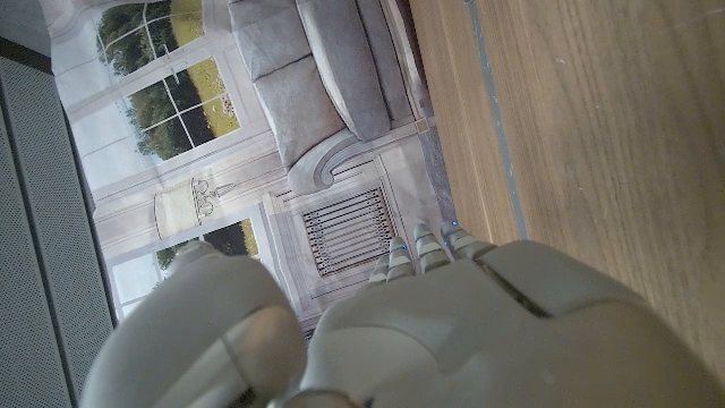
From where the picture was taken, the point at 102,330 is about 108.1 cm away.
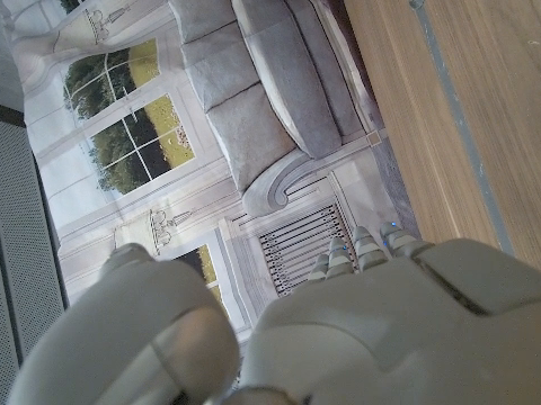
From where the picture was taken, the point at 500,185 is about 21.4 cm away.
